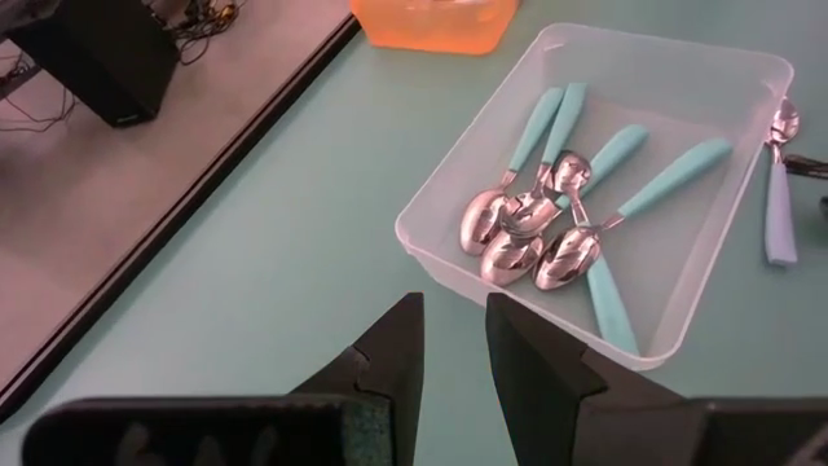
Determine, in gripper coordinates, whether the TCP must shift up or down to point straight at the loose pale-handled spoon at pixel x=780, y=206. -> The gripper should go down.
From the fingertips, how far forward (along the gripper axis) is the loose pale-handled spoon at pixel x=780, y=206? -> It's 7.6in.
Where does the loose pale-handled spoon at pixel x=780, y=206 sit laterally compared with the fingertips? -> Maybe 9.9in right.
